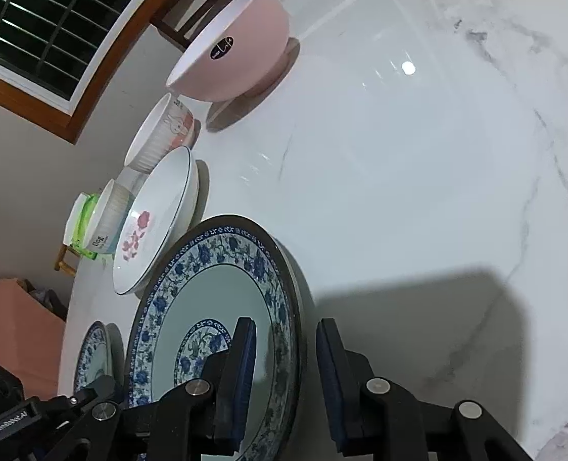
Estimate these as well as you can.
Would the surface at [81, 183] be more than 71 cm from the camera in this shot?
yes
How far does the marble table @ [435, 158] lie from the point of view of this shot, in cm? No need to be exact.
It's about 13 cm away.
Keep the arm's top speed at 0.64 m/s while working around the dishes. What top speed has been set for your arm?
0.64 m/s
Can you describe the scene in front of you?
A white marble-patterned table holds a row of dishes, including a plate with a blue floral border, a white dish with a reddish flower design, some cups or bowls and a pink bowl. Black gripper fingers reach in from the bottom of the view. A grey wall and a brown-framed window or door are in the background.
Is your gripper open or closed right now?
It is open.
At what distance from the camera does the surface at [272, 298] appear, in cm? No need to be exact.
It's about 15 cm away.
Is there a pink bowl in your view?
Yes, there is.
